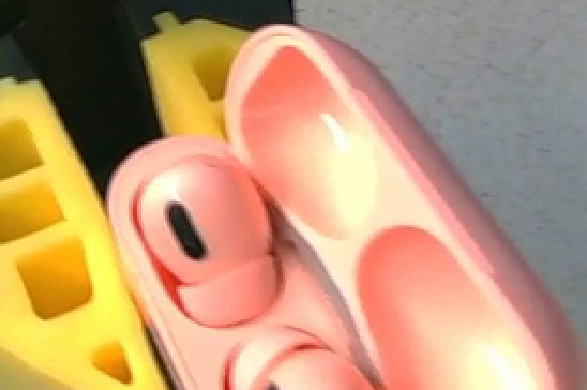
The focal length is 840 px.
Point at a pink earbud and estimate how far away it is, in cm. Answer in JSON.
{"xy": [204, 223], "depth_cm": 9.9}
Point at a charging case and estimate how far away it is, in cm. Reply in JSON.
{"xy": [403, 277], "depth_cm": 9.1}
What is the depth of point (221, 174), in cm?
10.2
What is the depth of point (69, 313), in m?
0.117
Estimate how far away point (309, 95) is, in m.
0.105
